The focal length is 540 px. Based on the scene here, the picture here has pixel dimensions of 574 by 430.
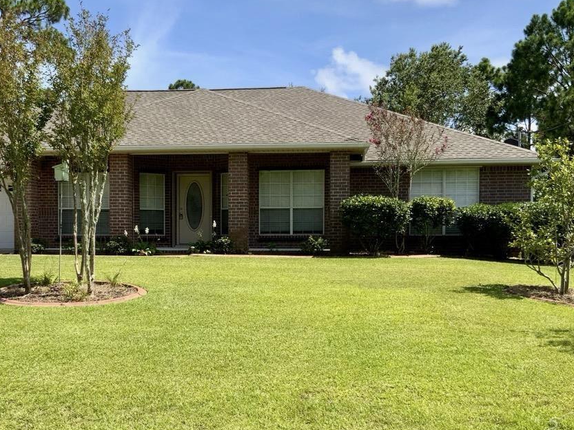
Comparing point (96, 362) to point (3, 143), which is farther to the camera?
point (3, 143)

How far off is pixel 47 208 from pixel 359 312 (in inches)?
481

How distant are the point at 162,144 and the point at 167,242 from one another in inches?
141

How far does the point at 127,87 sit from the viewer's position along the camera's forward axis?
9.16m

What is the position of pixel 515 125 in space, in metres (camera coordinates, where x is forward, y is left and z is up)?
(37.33, -14.82, 5.91)

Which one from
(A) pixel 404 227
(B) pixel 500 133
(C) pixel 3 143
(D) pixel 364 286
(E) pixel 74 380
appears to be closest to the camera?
(E) pixel 74 380

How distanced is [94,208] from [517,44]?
88.1ft

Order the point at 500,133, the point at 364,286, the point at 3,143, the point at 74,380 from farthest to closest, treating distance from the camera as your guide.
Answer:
the point at 500,133 > the point at 364,286 > the point at 3,143 > the point at 74,380

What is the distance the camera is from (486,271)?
12.8 meters

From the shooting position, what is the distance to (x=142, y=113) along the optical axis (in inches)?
725

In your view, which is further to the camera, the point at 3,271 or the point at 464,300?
the point at 3,271

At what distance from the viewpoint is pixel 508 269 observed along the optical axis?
1336 cm

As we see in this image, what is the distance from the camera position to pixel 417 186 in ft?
57.5

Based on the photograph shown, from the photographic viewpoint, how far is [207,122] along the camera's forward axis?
17423 millimetres

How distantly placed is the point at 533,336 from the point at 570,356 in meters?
0.80

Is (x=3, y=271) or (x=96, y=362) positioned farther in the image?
(x=3, y=271)

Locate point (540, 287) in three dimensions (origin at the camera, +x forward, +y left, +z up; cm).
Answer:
(1043, -455, -131)

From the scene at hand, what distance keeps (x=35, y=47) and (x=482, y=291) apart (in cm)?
860

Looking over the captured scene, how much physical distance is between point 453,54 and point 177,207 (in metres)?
28.0

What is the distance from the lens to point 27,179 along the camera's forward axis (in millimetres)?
8563

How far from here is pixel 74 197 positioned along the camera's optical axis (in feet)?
29.0

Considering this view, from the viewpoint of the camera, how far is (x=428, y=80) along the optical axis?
123 feet

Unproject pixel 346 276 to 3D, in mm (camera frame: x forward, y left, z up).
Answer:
(11245, -1177, -1255)
